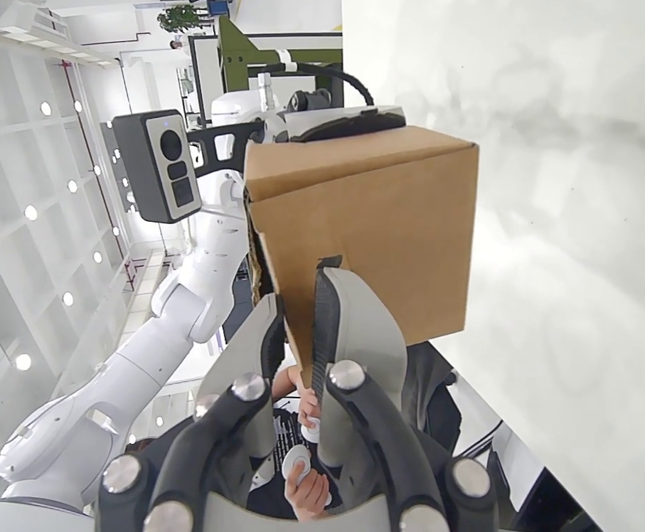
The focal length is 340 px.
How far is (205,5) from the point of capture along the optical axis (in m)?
4.43

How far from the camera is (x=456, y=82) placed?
31.7 cm

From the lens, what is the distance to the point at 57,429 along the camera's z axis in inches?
15.16

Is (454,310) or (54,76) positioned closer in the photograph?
(454,310)

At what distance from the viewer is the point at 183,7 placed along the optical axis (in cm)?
449.1

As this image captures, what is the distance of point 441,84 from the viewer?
339mm

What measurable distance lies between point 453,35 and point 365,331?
327 mm

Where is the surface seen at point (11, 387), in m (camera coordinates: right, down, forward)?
(-4.067, 1.570, 3.962)

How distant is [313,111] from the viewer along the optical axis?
0.632 feet

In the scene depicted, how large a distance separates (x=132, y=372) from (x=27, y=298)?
5.64 metres

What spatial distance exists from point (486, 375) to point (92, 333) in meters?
6.70

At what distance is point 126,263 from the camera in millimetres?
6443

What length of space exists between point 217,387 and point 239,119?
27.8 centimetres

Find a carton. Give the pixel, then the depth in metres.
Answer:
(378, 231), 0.137 metres

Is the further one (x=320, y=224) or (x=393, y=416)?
(x=320, y=224)

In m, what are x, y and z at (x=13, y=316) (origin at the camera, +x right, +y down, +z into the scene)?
(-4.148, 0.660, 4.167)

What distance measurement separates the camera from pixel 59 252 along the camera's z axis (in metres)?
5.27

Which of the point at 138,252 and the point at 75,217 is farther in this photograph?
the point at 138,252
